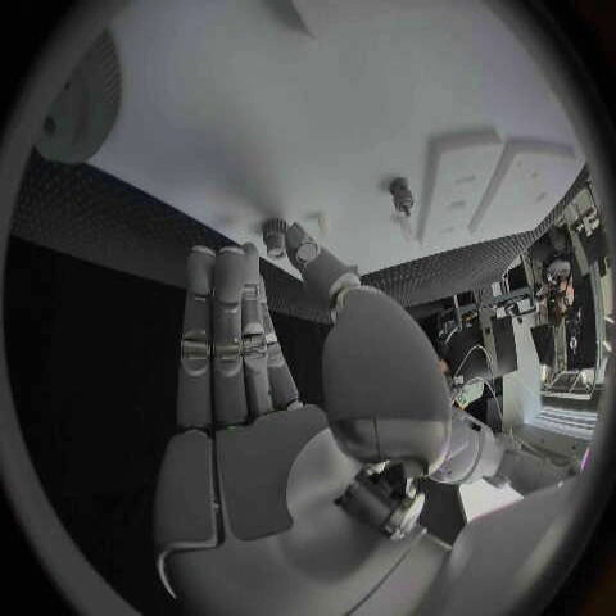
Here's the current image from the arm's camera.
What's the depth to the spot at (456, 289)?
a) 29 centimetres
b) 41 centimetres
b)

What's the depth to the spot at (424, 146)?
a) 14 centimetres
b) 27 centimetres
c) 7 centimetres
c)

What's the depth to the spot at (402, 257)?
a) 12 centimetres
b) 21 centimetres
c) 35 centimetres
b)

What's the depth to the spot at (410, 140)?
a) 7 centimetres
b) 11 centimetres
a)

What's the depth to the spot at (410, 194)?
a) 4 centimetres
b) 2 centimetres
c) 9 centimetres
c)

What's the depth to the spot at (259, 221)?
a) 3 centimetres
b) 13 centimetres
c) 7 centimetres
b)

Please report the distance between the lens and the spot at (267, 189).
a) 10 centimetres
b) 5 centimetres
a)

